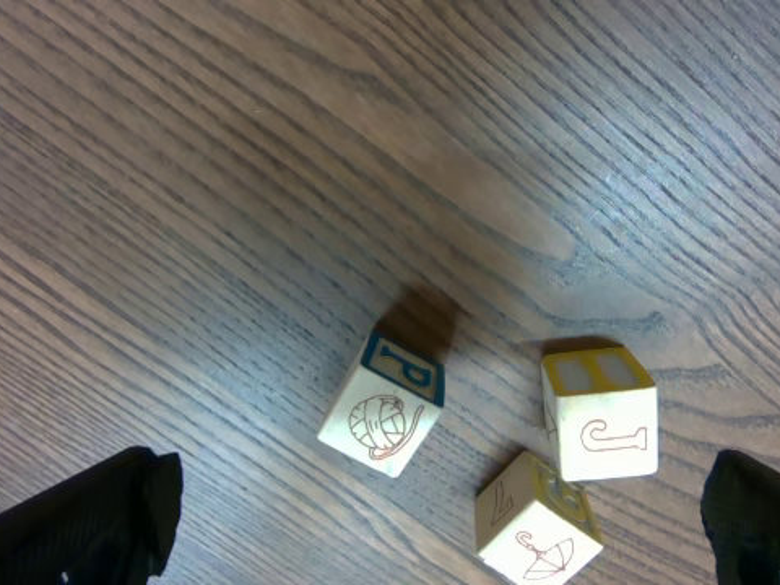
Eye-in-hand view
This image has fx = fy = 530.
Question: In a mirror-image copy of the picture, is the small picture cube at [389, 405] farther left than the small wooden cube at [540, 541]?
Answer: no

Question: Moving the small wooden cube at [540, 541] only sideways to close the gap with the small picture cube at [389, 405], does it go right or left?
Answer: left

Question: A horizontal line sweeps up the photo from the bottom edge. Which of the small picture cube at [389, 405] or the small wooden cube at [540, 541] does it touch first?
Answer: the small wooden cube

